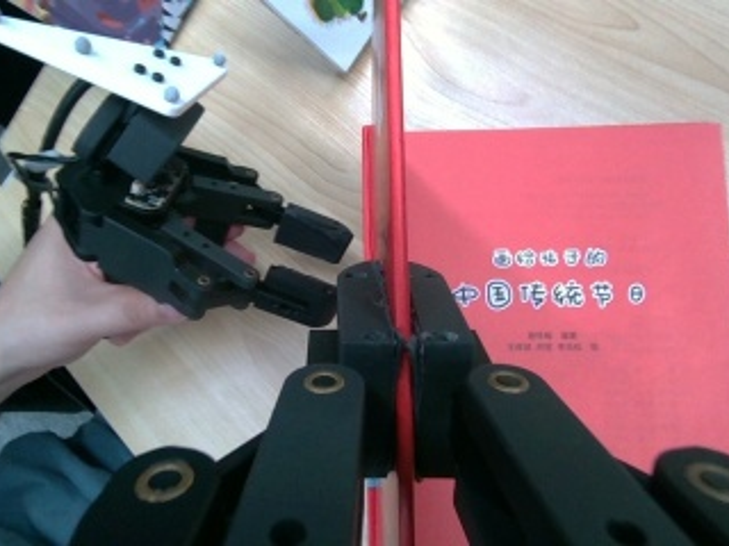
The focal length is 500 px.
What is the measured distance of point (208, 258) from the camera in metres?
0.209

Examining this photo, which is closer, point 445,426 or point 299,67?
point 445,426

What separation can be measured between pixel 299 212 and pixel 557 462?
0.223 m

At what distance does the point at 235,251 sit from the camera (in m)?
0.287

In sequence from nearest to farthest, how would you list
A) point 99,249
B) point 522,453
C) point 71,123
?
point 522,453 < point 99,249 < point 71,123

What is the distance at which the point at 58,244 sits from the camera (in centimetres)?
21.3

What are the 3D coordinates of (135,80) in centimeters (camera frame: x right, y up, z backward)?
(-8.3, 7.0, -17.5)

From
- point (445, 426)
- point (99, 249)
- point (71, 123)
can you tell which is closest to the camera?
point (445, 426)

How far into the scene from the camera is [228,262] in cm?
21.3

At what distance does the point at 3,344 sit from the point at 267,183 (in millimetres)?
185

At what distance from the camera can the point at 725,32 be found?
0.855 feet

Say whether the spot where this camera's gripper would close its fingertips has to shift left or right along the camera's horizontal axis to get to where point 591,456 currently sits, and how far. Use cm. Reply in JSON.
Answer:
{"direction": "right", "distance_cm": 2.2}

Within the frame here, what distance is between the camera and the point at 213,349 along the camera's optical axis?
341mm

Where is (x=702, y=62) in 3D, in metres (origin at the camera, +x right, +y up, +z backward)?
(0.176, 0.110, -0.263)

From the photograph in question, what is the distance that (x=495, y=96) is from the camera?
0.296m

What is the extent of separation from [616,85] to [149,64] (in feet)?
0.783

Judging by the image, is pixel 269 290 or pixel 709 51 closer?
pixel 269 290

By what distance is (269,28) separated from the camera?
1.167ft

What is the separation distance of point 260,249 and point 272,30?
16.1 centimetres

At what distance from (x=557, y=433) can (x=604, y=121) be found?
26.0 centimetres

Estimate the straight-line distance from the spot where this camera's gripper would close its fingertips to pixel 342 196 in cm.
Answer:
21.7

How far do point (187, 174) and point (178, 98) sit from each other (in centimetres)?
6.8

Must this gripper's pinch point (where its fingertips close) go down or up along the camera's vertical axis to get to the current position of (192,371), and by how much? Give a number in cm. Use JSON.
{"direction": "down", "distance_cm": 6.4}

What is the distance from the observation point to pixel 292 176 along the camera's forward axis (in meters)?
0.335

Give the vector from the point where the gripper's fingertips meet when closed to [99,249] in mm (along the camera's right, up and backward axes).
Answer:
(-115, 16, -89)

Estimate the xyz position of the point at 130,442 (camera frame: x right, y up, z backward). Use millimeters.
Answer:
(-172, -125, -357)

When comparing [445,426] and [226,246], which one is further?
[226,246]
